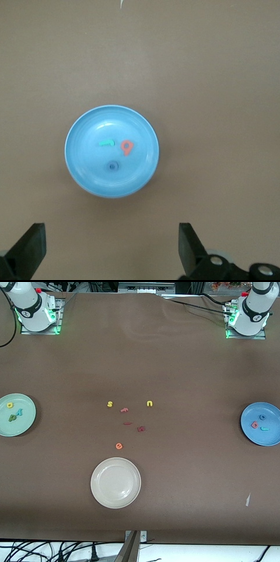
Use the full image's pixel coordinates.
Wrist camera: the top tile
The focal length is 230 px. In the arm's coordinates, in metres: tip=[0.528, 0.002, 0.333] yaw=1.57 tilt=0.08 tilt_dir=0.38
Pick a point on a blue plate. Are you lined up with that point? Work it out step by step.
Blue plate: pixel (85, 172)
Spot straight below the gripper: (117, 146)
Error right in the image: about -0.071 m
Error up in the image: about -0.055 m
Image right, in the arm's axes = (cos(yaw), sin(yaw)) = (cos(1.57), sin(1.57)) = (0.001, 1.000)
Image up, in the arm's axes = (-sin(yaw), cos(yaw)) = (-1.000, 0.001)
Move = error right * image right + error up * image up = -0.071 * (0.001, 1.000) + (-0.055) * (-1.000, 0.001) = (0.055, -0.071) m
Target = tip + move = (0.528, 0.002) + (0.055, -0.071) = (0.583, -0.069) m
Distance to move = sqrt(0.055^2 + (-0.071)^2) = 0.090 m
Lined up (within 0.02 m)? 0.090 >= 0.02, so no
